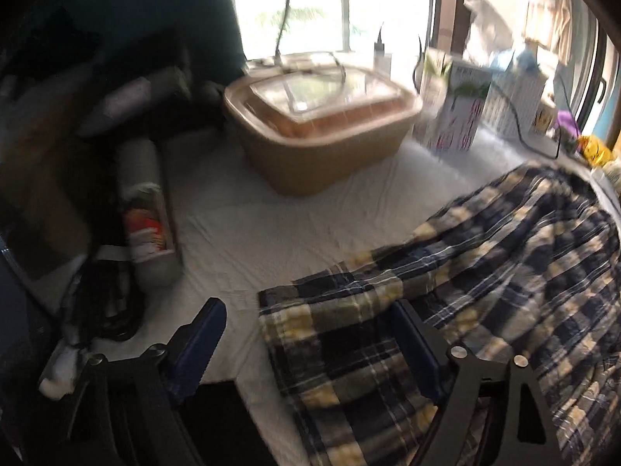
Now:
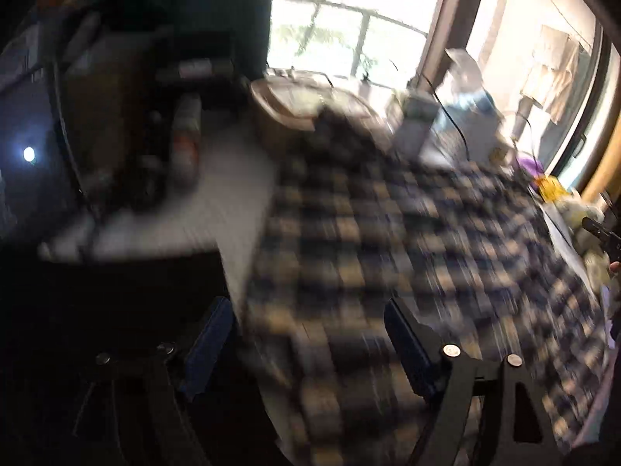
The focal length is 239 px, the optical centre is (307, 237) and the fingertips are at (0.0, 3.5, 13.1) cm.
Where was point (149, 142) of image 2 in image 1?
[106, 222]
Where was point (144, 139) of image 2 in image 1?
[102, 214]
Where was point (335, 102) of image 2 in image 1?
[350, 86]
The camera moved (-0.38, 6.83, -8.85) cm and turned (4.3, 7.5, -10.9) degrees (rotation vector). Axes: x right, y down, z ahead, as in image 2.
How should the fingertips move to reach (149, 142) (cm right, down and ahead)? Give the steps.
Same point in image 1: (106, 222)
Lens distortion: too large to triangulate
Estimated depth ≈ 21.0 cm
Right of the camera ≈ -17.9 cm
Down from the camera ≈ -10.7 cm
Offset = (right, down, depth) − fingertips = (-17.9, -10.7, 21.0) − (0.0, 3.5, 13.1) = (-17.9, -14.2, 7.9) cm
Would the fingertips close on that exact spot? no
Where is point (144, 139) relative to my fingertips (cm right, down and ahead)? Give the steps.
Same point in image 1: (102, 214)
Lens distortion: too large to triangulate
Estimated depth ≈ 21.3 cm
Right of the camera ≈ -19.1 cm
Down from the camera ≈ -11.4 cm
Offset = (right, down, depth) − fingertips = (-19.1, -11.4, 21.3) − (0.0, 3.5, 13.1) = (-19.1, -14.9, 8.2) cm
Would the fingertips close on that exact spot? no
